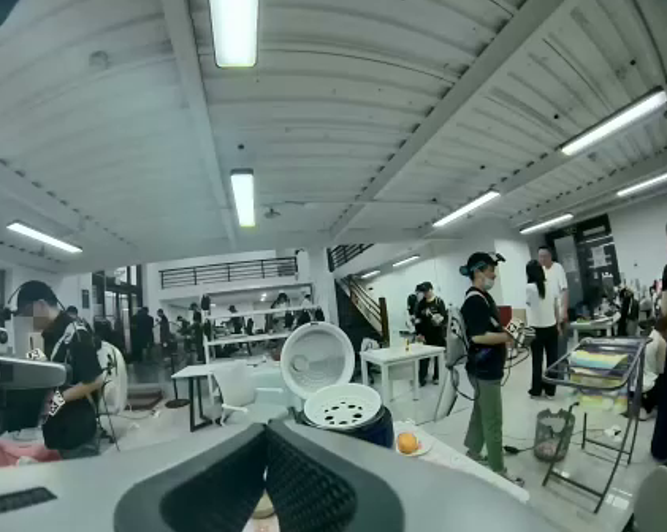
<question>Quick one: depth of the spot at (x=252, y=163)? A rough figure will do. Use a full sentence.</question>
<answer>The spot at (x=252, y=163) sits 8 feet from the camera.</answer>
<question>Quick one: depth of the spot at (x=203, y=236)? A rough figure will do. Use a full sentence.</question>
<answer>The spot at (x=203, y=236) sits 12 feet from the camera.</answer>
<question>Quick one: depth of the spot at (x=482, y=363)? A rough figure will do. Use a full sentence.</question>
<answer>The spot at (x=482, y=363) sits 5 feet from the camera.</answer>
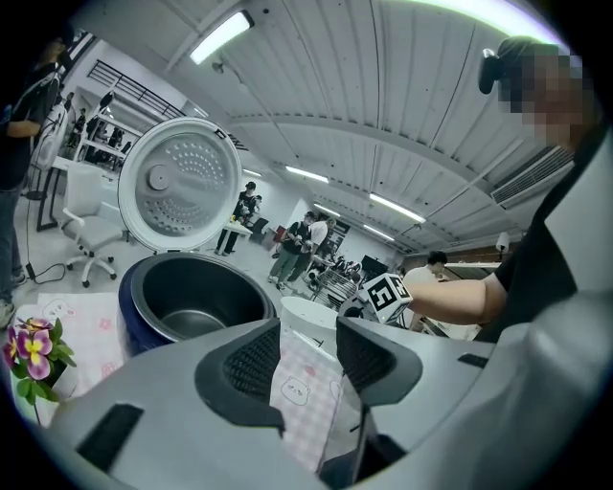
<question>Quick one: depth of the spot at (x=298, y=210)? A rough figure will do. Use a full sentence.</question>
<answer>The spot at (x=298, y=210) sits 15 feet from the camera.</answer>
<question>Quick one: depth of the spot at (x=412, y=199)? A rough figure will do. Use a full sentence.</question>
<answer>The spot at (x=412, y=199) sits 9 feet from the camera.</answer>
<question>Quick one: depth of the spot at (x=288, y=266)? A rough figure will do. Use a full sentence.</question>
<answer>The spot at (x=288, y=266) sits 9 feet from the camera.</answer>
